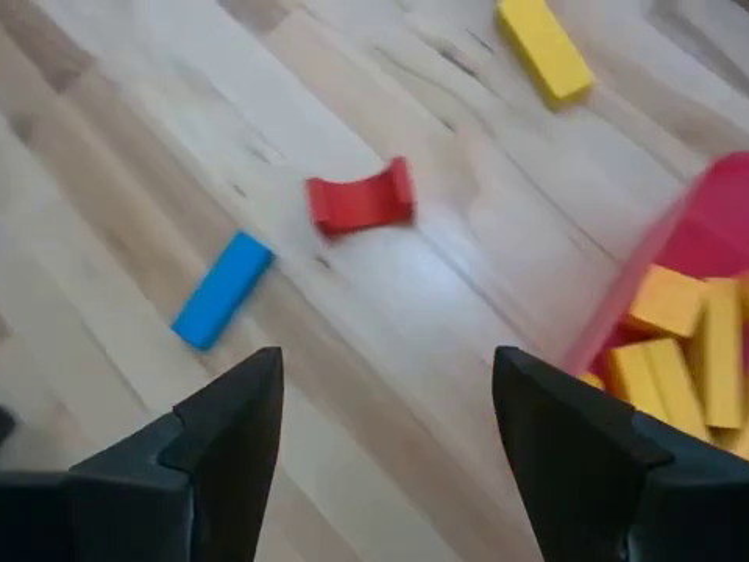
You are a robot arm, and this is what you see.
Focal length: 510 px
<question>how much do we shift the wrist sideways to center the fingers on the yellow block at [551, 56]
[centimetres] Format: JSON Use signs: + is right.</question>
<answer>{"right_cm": 11.9}</answer>
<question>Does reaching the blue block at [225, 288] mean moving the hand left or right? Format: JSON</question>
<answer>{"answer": "left"}</answer>
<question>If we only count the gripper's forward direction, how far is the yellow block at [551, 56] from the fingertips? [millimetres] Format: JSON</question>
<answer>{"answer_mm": 239}</answer>
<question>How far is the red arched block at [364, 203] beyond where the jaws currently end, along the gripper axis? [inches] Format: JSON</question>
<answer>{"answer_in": 8.5}</answer>
